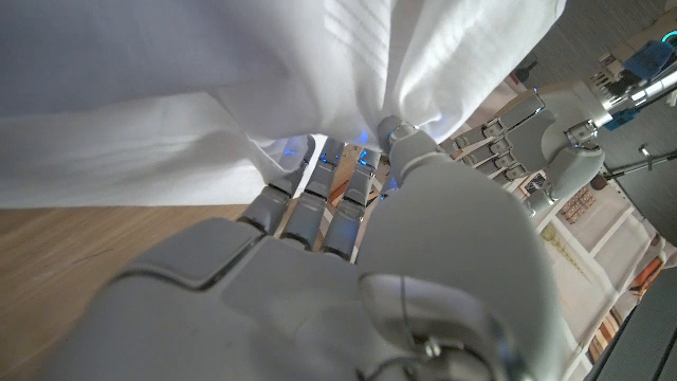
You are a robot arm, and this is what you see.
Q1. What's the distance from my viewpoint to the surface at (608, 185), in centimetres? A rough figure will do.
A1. 81

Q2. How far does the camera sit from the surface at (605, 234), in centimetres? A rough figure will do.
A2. 77

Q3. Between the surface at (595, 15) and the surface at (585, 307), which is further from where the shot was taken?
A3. surface at (595, 15)

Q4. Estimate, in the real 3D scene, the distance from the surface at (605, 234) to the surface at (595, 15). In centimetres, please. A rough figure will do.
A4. 119

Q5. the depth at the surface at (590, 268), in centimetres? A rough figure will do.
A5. 74

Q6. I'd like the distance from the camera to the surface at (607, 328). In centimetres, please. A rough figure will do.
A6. 72

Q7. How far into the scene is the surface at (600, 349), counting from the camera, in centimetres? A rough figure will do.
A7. 70

